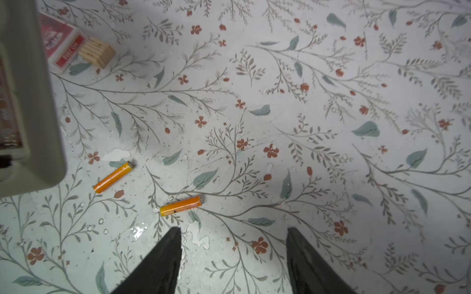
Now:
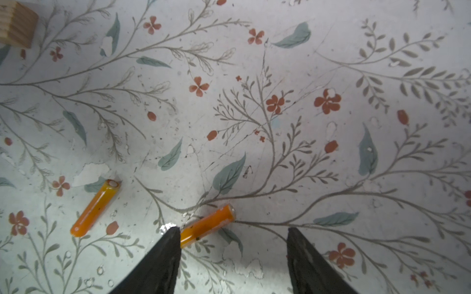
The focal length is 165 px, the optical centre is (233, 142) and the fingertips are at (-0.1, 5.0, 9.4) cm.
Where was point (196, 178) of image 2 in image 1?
[184, 175]
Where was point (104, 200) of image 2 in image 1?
[121, 174]
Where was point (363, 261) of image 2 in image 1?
[271, 251]
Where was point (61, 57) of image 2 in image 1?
[122, 80]
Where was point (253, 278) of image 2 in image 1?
[202, 248]
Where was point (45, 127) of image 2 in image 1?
[96, 118]
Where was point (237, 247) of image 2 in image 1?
[197, 225]
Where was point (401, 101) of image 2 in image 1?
[310, 162]
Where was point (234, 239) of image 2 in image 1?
[197, 220]
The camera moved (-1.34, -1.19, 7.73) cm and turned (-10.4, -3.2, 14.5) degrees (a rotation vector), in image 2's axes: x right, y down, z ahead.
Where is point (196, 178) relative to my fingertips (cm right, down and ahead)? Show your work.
In image 1: (184, 175)
Lens distortion: small
With the camera's turn undone = (184, 175) rotated by (10.4, 3.2, -14.5) degrees = (201, 154)
Shift in y = 154 − 178 = -24 px
Pixels from centre = 154 − 142 = 12 px
Depth = (focal length × move down − pixels from centre × move ahead) / shift = (165 × (-1.19) − 12 × 7.73) / (-24) = (-196.35 − 92.76) / (-24) = -289.11 / (-24) = 12.0 cm
Right of the camera = (x − centre x) × depth / focal length = (196 − 233) × 12.0 / 165 = -2.7 cm
Down from the camera = (y − centre y) × depth / focal length = (178 − 142) × 12.0 / 165 = 2.6 cm
Offset = (right, down, depth) − fingertips = (-2.7, 2.6, 12.0) − (-0.1, 5.0, 9.4) = (-2.6, -2.4, 2.6) cm
Between the fingers? no
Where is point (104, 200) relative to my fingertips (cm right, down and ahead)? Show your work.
In image 1: (121, 174)
Lens distortion: small
With the camera's turn undone = (121, 174) rotated by (10.4, 3.2, -14.5) degrees = (144, 167)
Shift in x = 144 − 104 = 40 px
Pixels from centre = 144 − 233 = -89 px
Depth = (focal length × move right − pixels from centre × move ahead) / shift = (165 × (-1.34) − (-89) × 7.73) / 40 = (-221.1 − (-687.97)) / 40 = 466.87 / 40 = 11.7 cm
Right of the camera ≈ -9.2 cm
Down from the camera ≈ 3.8 cm
Offset = (right, down, depth) − fingertips = (-9.2, 3.8, 11.7) − (-0.1, 5.0, 9.4) = (-9.1, -1.2, 2.3) cm
Between the fingers? no
